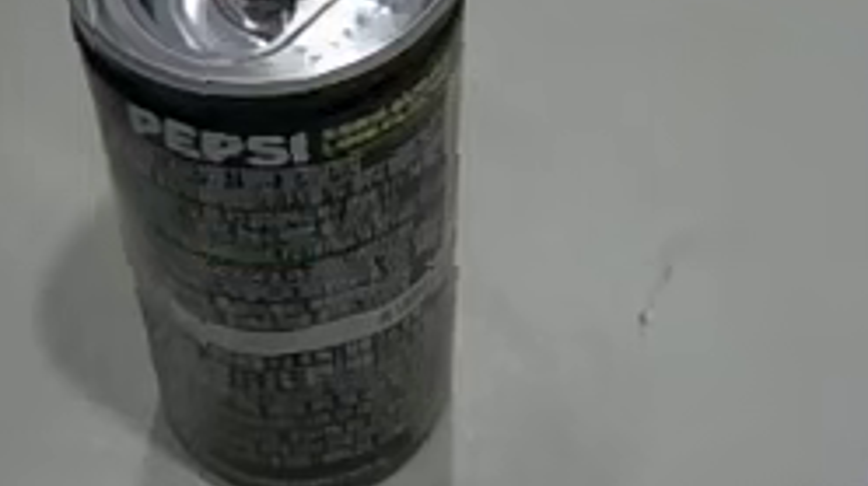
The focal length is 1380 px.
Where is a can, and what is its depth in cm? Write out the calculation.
Location: (271, 215)
Edge pixels: (106, 164), (456, 164)
Span in pixels = 456 - 106 = 350 px
True span ≈ 4.8 cm
Distance from the camera = focal length × true span / span in pixels = 1380 × 4.8 / 350 = 18.9 cm
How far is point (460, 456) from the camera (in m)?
0.233
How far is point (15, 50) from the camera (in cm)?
30.8
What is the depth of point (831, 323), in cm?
25.3
